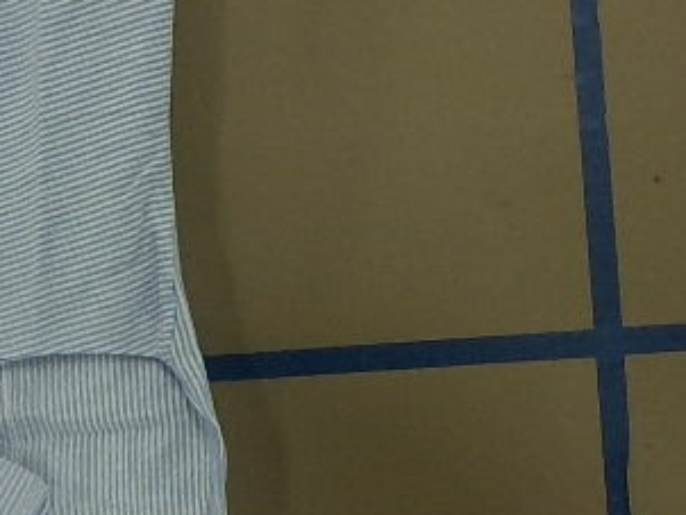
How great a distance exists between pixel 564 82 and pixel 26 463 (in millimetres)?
238

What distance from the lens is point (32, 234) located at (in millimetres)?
375

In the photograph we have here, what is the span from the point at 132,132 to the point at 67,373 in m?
0.091

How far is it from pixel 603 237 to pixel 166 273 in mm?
155

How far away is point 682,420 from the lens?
1.250ft

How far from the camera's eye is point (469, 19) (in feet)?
1.227

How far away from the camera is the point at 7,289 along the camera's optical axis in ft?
1.236

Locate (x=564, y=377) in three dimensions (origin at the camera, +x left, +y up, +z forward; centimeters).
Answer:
(-7.9, -4.3, 38.1)

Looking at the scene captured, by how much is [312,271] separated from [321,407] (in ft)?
0.161

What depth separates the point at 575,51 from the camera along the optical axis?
0.374 meters

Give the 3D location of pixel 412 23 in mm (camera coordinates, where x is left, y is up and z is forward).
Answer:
(-25, 84, 374)

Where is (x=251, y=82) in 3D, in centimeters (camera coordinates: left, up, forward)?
(3.3, 6.4, 37.7)

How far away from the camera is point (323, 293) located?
38.1 cm

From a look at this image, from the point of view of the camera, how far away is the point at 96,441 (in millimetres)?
382

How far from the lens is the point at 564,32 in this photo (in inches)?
14.70

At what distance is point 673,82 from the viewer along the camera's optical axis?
37.4 cm

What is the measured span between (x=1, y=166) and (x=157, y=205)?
0.060 metres

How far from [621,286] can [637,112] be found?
0.205 feet
